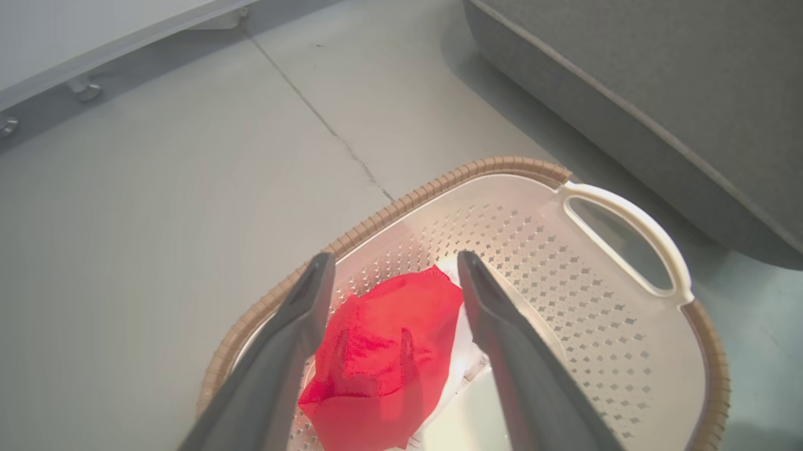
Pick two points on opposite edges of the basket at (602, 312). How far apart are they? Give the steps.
True span ≈ 23.6 cm
Endpoints: (381, 211), (727, 369)
Apparent span = √((727 − 381)² + (369 − 211)²) = 380 px
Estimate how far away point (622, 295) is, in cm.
23.5
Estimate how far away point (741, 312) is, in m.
0.394
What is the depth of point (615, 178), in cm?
45.9
